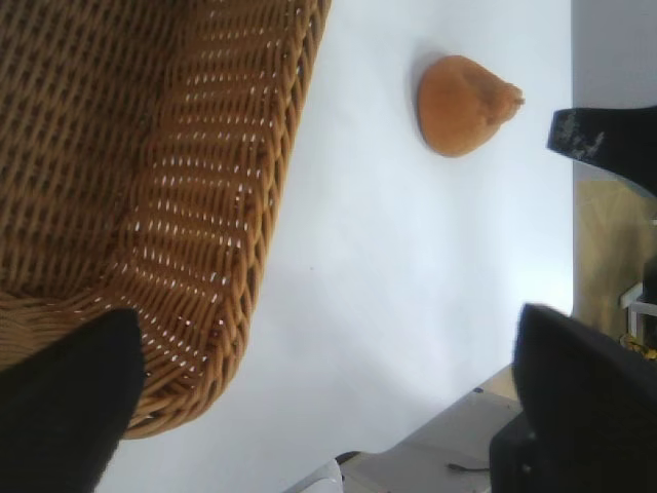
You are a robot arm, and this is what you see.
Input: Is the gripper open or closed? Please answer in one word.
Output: Open
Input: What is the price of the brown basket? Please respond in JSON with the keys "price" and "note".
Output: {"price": null, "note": "The price cannot be determined from the photo."}
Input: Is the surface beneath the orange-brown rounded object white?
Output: Yes, it is white.
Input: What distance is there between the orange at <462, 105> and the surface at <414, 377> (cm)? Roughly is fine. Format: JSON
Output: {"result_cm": 24}
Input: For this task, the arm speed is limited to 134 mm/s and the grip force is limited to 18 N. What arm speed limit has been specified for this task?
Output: 134 mm/s
